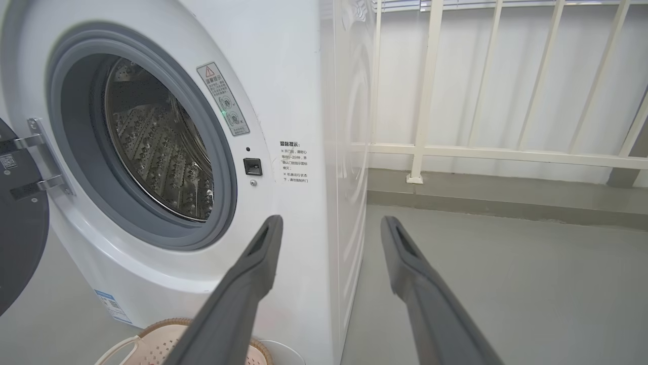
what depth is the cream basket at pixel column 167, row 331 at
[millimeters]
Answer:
About 467 mm from the camera.
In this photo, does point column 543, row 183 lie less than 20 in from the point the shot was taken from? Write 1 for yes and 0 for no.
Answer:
0
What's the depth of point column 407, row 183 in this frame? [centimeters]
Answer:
111 cm or so.
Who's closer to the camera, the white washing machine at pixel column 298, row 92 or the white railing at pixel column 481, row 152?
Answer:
the white washing machine
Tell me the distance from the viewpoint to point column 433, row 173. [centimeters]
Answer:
122 cm from the camera.
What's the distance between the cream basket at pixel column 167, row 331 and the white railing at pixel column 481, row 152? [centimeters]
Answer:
Estimated: 116 cm.
